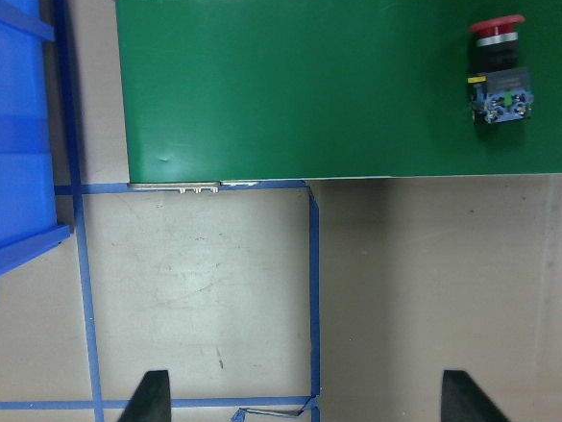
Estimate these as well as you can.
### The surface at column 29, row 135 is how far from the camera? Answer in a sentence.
The distance from the camera to the surface at column 29, row 135 is 15.7in.

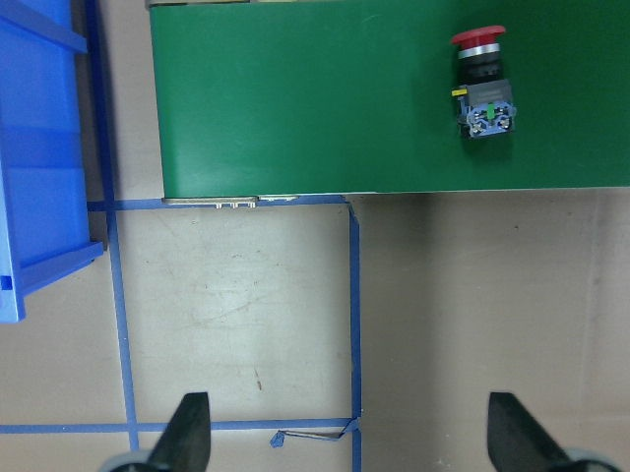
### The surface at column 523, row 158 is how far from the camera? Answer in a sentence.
The distance from the camera to the surface at column 523, row 158 is 14.7in.

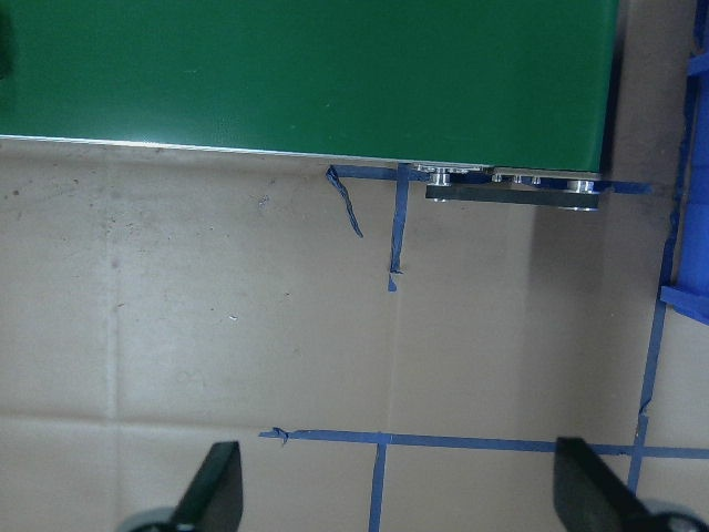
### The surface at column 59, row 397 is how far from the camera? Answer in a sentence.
The distance from the camera to the surface at column 59, row 397 is 18.4in.

